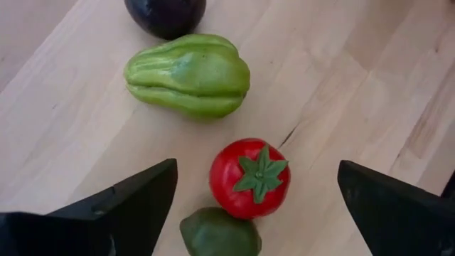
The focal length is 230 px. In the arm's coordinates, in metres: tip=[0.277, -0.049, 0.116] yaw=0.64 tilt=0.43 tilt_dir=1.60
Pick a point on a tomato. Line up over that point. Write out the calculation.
Tomato: at (249, 178)
Going straight down, the gripper lands at: (216, 153)
Gap right in the image ≈ 0.020 m
Gap up in the image ≈ -0.016 m
Image right, in the arm's axes = (cos(yaw), sin(yaw)) = (cos(0.64), sin(0.64)) = (0.802, 0.597)
Image up, in the arm's axes = (-sin(yaw), cos(yaw)) = (-0.597, 0.802)
Move = gap right * image right + gap up * image up = 0.020 * (0.802, 0.597) + (-0.016) * (-0.597, 0.802) = (0.026, -0.001) m
Target = tip + move = (0.277, -0.049) + (0.026, -0.001) = (0.303, -0.050) m
Distance to move = sqrt(0.026^2 + (-0.001)^2) = 0.026 m
Lined up to begin with (within 0.02 m)? 0.026 >= 0.02, so no
